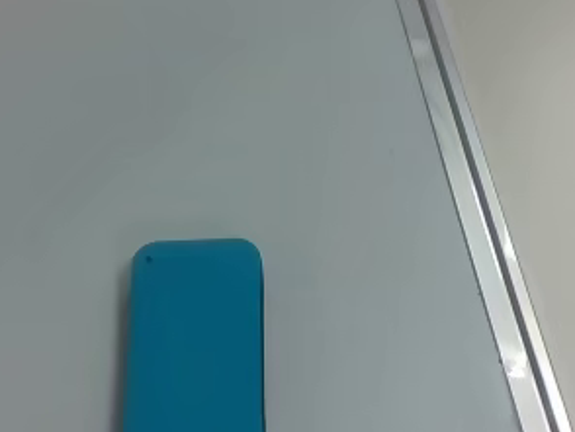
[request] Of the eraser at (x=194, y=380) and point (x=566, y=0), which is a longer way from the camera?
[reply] Point (x=566, y=0).
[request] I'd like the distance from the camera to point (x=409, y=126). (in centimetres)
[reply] 53.0 centimetres.
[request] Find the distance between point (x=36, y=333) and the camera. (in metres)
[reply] 0.458 metres.
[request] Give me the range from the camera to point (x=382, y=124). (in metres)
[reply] 0.531 metres.
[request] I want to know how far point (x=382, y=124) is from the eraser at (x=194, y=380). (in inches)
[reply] 6.2 inches.
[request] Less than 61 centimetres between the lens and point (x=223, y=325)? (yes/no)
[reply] Yes.
